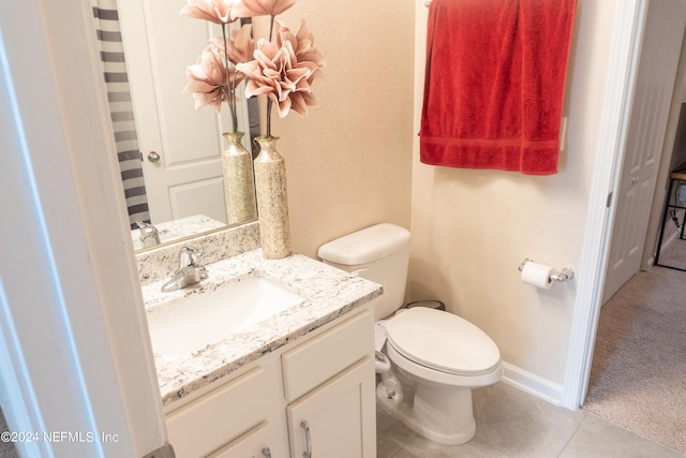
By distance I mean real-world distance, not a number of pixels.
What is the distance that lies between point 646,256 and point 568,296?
75.6 inches

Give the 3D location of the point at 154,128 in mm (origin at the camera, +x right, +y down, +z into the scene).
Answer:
(-555, -297, 1309)

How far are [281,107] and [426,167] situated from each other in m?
1.04

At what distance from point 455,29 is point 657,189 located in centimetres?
231

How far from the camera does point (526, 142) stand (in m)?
1.71

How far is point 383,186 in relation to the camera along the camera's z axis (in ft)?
6.72

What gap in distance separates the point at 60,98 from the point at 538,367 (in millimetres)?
2158

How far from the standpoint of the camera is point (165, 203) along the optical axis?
4.52 feet

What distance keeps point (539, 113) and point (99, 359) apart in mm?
1677

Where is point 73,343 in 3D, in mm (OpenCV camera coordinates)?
(-237, 101, 389)

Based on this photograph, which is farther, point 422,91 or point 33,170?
point 422,91

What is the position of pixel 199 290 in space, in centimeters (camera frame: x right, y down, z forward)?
(-42, 18, 131)

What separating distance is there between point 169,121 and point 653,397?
91.2 inches

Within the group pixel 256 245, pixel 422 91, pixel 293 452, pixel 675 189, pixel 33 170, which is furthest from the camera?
pixel 675 189

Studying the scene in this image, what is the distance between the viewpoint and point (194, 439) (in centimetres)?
96

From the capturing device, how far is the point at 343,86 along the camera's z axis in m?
1.73

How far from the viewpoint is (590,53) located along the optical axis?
5.21 feet

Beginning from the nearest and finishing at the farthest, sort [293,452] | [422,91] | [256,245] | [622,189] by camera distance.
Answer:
[293,452] → [256,245] → [422,91] → [622,189]

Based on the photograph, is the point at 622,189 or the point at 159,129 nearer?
the point at 159,129

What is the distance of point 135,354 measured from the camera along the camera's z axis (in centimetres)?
44

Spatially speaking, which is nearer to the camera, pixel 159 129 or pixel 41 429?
pixel 41 429

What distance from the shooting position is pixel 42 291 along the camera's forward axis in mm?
369

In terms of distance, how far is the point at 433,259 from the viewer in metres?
2.27
